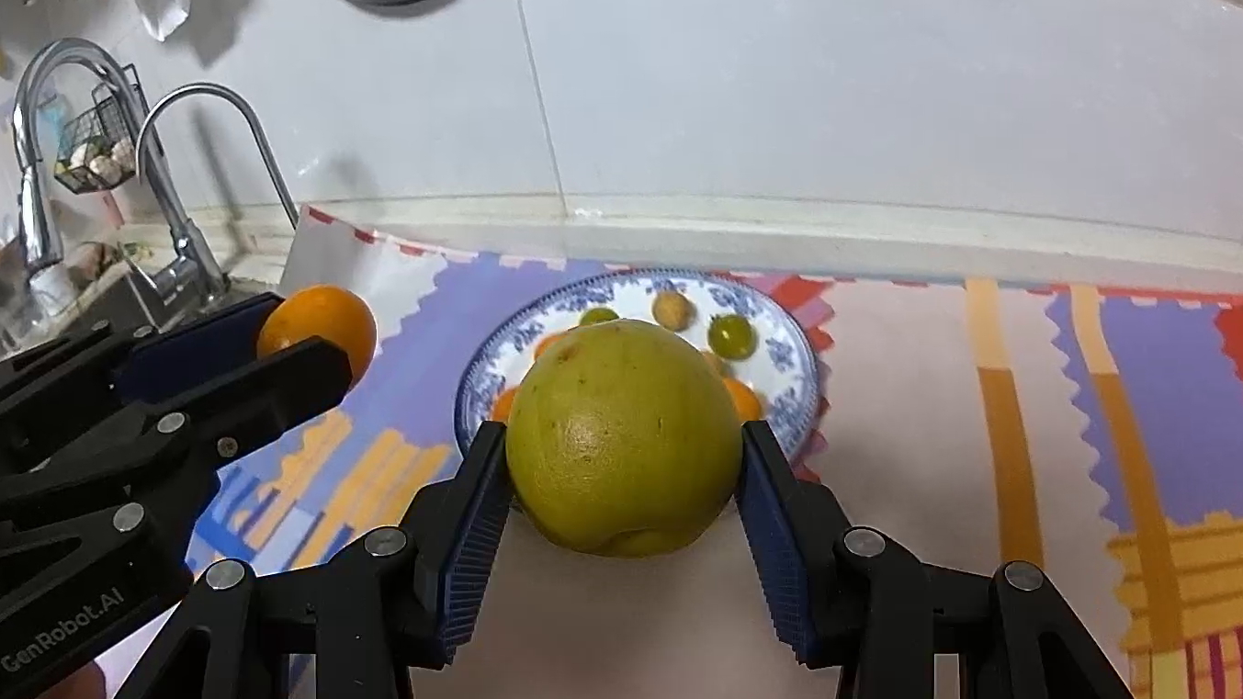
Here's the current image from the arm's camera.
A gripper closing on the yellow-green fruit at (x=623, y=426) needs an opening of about 4.4 centimetres.
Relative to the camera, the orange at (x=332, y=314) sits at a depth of 13.5 centimetres.
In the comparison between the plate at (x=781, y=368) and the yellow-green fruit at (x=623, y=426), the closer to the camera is the yellow-green fruit.
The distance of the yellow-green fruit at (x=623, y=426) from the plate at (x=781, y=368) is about 24.6 centimetres.
